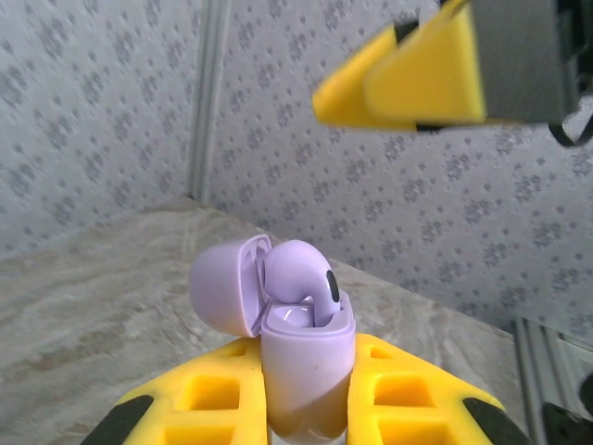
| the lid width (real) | 1.6 cm |
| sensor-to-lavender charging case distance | 6.9 cm |
